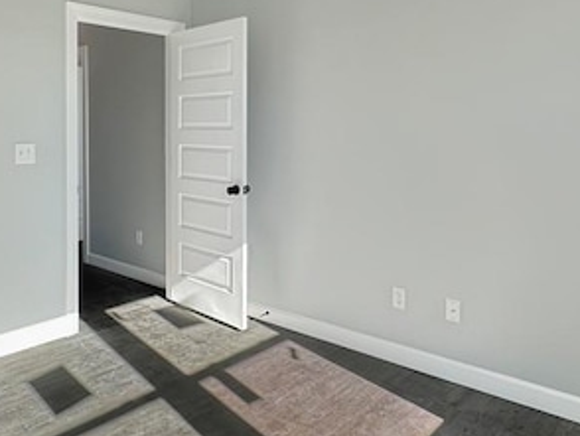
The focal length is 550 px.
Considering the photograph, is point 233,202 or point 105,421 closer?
point 105,421

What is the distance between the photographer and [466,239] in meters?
3.03

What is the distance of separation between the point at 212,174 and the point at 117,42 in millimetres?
2011

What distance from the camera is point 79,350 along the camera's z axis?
336 centimetres

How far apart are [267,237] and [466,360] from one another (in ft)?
4.94

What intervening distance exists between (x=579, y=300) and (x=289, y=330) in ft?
5.81

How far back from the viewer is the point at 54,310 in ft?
11.5

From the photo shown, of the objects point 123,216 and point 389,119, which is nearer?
point 389,119

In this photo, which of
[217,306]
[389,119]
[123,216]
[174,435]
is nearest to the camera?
[174,435]

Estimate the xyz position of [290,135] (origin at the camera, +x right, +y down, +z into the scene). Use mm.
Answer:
(-10, -564, 3695)

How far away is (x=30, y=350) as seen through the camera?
334cm

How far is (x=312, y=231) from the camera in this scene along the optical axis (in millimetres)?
3658

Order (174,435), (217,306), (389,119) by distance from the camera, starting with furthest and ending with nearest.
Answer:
(217,306) → (389,119) → (174,435)

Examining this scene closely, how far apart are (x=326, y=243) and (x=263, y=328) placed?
762 mm

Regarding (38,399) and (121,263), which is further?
(121,263)

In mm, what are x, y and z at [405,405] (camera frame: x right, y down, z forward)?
(560, 931, 2872)

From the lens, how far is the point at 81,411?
2.66 m

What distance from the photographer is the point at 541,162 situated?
2.76 meters

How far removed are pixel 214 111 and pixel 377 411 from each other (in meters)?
2.16

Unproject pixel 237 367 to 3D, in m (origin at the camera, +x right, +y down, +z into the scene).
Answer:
(-0.32, 0.86, 3.19)

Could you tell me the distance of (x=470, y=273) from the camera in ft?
9.96

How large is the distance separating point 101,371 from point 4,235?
1.01m

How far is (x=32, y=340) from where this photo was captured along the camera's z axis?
3397mm
